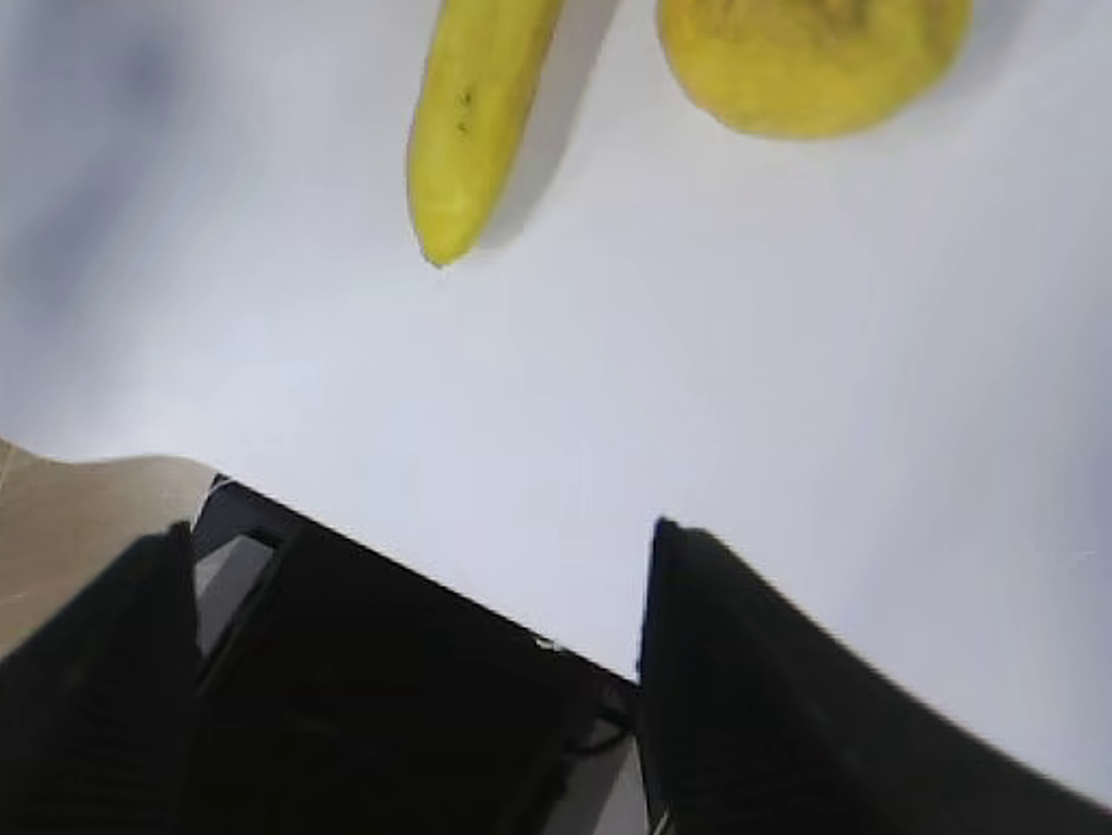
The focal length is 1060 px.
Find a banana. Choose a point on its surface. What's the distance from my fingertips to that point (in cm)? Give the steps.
Where the fingertips would meet: pixel (414, 603), depth ≈ 12.1 cm
Banana: pixel (485, 52), depth ≈ 28.4 cm
Forward = object depth - fingertip depth = 28.4 - 12.1 = 16.3 cm
Right of the fingertips ≈ 1.7 cm
Down from the fingertips ≈ -11.3 cm
Distance = √(forward² + right² + down²) = √(16.3² + 1.7² + (-11.3)²) = 19.9 cm
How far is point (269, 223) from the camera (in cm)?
34.3
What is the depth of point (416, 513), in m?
0.342
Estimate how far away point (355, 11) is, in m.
0.327
